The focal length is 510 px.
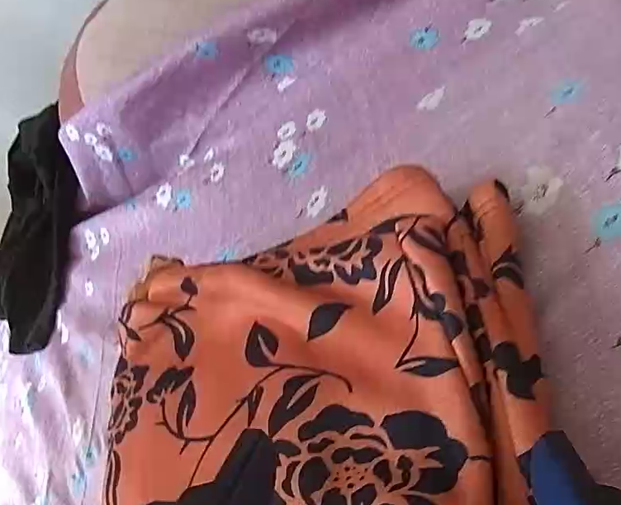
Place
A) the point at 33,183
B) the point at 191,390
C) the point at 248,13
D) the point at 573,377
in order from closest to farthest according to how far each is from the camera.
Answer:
1. the point at 573,377
2. the point at 191,390
3. the point at 248,13
4. the point at 33,183

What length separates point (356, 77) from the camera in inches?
15.14

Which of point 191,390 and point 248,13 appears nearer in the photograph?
point 191,390

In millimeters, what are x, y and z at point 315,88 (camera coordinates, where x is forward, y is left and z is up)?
(412, -1, 138)

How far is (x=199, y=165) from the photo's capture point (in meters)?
0.475

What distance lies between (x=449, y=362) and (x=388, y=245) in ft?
0.211

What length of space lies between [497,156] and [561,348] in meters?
0.118

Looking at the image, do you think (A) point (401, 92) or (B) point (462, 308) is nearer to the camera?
(B) point (462, 308)

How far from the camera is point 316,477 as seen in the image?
6.29 inches

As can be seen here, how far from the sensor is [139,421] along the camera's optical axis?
0.775 feet

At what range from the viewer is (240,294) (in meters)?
0.252

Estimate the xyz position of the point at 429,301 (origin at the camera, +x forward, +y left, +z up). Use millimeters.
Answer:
(183, -44, -18)

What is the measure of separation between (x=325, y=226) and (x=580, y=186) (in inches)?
5.12

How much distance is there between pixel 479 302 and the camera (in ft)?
0.585

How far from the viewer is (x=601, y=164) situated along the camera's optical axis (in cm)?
20.7

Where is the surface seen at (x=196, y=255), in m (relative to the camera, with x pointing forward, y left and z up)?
(0.408, 0.093, -0.002)

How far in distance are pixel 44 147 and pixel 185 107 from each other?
268 mm

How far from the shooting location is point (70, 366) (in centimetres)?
47.6

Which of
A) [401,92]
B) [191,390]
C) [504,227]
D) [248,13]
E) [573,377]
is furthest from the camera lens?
[248,13]

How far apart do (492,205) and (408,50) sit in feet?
0.663

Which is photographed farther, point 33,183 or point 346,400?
point 33,183

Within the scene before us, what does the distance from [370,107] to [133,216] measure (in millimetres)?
285

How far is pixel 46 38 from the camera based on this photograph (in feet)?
5.099
